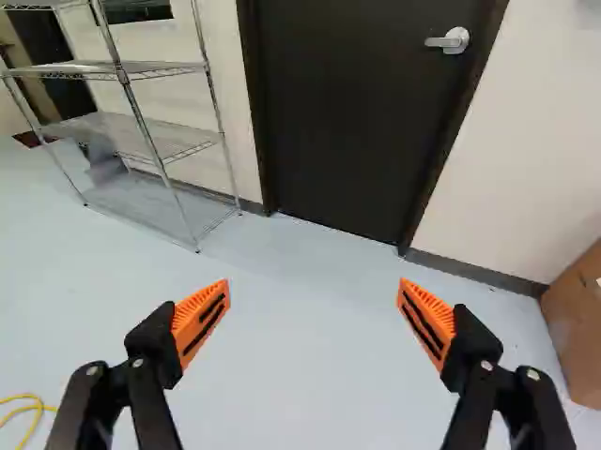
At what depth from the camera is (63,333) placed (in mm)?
948

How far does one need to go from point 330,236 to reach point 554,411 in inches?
54.19

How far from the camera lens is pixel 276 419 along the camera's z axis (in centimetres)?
75.5

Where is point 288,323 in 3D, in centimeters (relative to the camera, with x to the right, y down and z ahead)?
(-9.0, 40.7, 101.2)

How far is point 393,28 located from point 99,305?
5.754ft

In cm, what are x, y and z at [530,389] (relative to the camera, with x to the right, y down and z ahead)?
(9.4, 6.6, 9.1)

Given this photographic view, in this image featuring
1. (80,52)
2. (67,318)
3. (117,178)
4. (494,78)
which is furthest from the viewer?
(117,178)

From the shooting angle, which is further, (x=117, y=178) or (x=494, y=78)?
(x=117, y=178)

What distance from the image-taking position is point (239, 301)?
1.096 meters

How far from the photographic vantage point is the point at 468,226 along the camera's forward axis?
1072mm

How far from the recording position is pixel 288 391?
817mm

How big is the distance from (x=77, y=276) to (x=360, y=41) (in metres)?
1.786

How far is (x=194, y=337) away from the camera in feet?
0.459

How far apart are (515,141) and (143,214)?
2089 millimetres

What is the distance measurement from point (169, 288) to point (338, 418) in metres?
0.964

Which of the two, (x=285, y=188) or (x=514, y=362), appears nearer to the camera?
(x=514, y=362)

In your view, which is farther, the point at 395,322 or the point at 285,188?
the point at 285,188

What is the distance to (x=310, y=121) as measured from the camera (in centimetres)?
116.7

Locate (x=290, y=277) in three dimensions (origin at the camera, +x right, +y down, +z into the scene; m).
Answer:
(-0.097, 0.232, 1.207)

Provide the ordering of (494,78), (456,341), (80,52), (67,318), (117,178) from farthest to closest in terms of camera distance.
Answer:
(117,178)
(80,52)
(67,318)
(494,78)
(456,341)

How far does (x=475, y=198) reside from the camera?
3.255 feet

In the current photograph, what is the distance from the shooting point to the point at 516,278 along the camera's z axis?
1107 mm

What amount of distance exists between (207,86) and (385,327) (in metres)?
1.490
